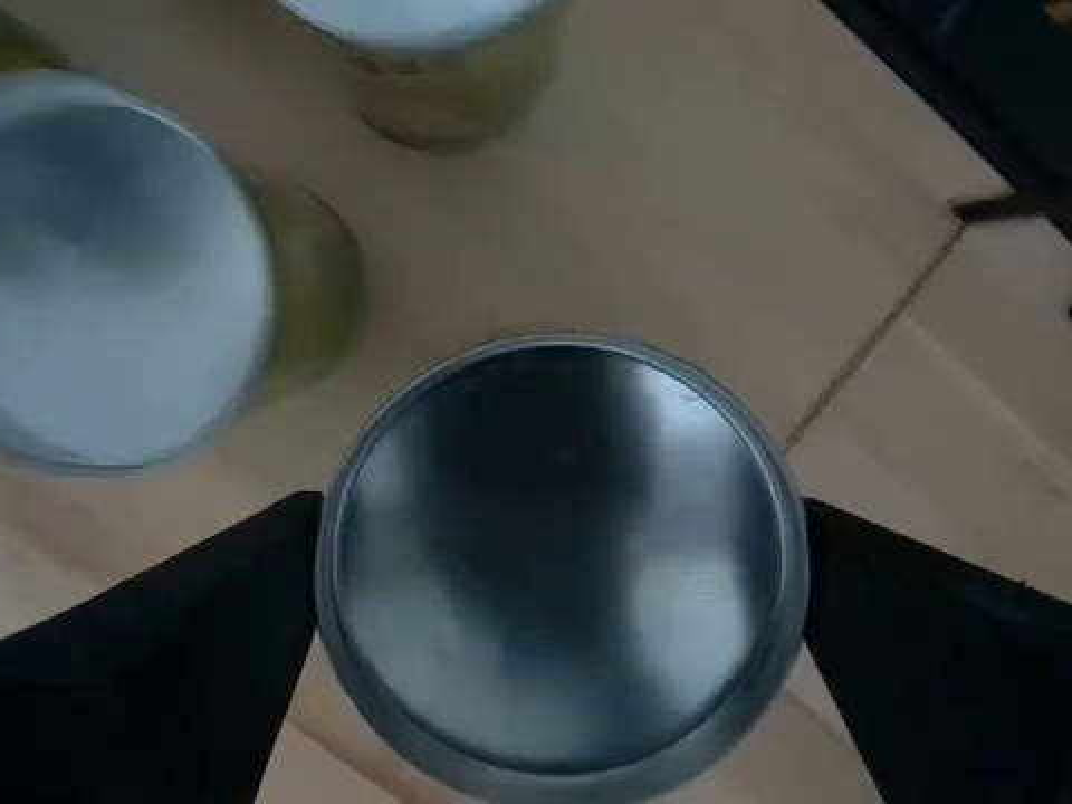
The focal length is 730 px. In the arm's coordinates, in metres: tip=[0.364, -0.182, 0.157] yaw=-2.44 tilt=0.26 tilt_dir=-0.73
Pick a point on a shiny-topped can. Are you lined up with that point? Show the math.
Shiny-topped can: at (561, 554)
Going straight down, the gripper lands at: (571, 535)
Error right in the picture ≈ -0.001 m
Error up in the picture ≈ 0.002 m
Picture right, in the arm's axes = (cos(yaw), sin(yaw)) = (cos(-2.44), sin(-2.44)) = (-0.764, -0.645)
Picture up, in the arm's axes = (-sin(yaw), cos(yaw)) = (0.645, -0.764)
Move = error right × picture right + error up × picture up = -0.001 × (-0.764, -0.645) + 0.002 × (0.645, -0.764) = (0.002, -0.001) m
Target = tip + move = (0.364, -0.182) + (0.002, -0.001) = (0.366, -0.183) m
Length of the move = √(0.002² + (-0.001)²) = 0.002 m
Lined up (within 0.02 m)? 0.002 < 0.02, so yes
